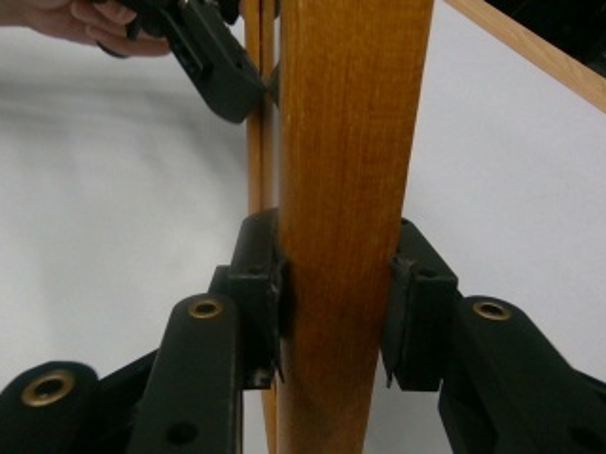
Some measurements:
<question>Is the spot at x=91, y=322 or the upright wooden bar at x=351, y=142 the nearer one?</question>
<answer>Closer: the upright wooden bar at x=351, y=142</answer>
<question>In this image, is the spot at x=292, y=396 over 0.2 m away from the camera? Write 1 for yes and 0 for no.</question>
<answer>0</answer>
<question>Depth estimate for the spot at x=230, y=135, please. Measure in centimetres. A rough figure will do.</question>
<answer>About 31 cm.</answer>
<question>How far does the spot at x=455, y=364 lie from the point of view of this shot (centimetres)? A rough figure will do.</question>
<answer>The camera is 8 cm from the spot at x=455, y=364.</answer>
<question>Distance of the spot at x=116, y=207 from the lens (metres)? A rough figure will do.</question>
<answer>Close to 0.26 m.</answer>
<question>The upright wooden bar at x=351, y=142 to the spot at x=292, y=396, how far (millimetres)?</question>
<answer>62 mm</answer>
